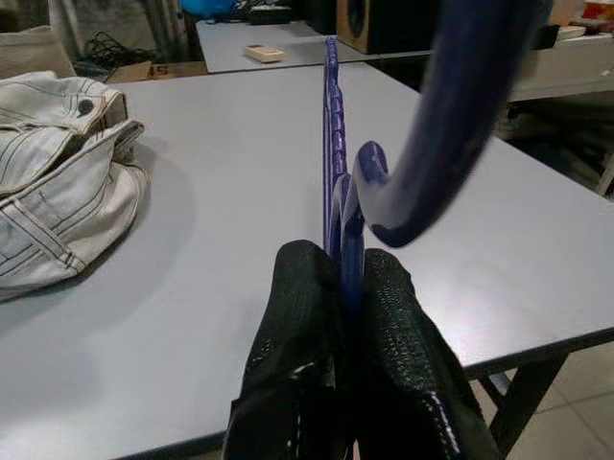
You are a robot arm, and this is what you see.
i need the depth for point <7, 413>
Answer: 0.196 meters
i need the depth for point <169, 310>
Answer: 0.251 meters
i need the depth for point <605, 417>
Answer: 0.848 meters
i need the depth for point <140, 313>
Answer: 0.250 meters
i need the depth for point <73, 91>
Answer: 0.375 meters
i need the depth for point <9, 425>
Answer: 0.192 meters
